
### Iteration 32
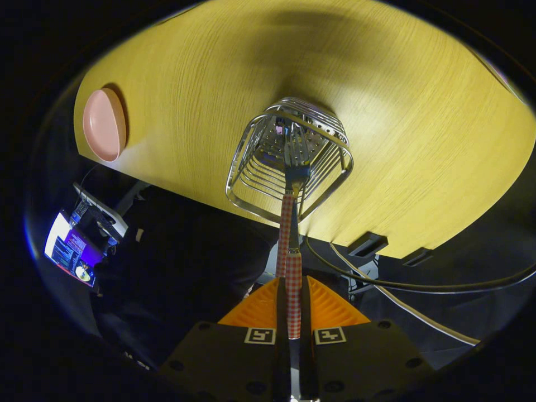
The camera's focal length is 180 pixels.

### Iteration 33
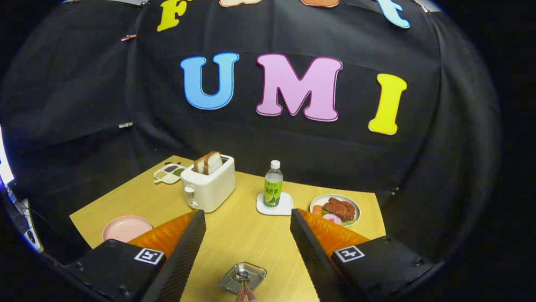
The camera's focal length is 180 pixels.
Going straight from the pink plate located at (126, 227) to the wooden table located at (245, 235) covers 16.7 inches.
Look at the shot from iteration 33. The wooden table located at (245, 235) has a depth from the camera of 19.6 inches.
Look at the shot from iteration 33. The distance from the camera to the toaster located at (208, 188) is 21.2 inches.
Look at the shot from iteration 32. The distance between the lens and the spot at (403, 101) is 4.9 inches.
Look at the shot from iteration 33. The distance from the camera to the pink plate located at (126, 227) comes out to 15.9 inches.
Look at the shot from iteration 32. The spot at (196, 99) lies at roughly 7.4 inches from the camera.
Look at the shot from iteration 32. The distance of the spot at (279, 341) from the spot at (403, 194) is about 10.4 inches.
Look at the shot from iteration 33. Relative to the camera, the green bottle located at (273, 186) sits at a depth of 23.1 inches.
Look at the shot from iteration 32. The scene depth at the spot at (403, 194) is 8.5 inches.
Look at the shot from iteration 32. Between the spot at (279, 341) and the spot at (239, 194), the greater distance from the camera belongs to the spot at (239, 194).
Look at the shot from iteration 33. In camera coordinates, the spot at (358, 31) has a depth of 19.9 inches.
